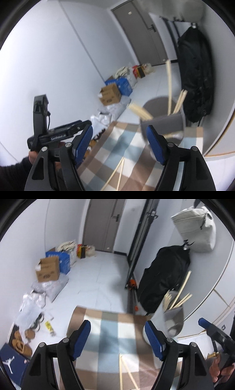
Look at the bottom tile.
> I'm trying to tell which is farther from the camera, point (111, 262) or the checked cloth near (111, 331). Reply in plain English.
Farther: point (111, 262)
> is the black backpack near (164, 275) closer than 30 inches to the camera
Yes
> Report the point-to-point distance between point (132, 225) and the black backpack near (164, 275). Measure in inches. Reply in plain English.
80.8 inches
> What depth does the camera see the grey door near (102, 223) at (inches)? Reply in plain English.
Roughly 62.9 inches.
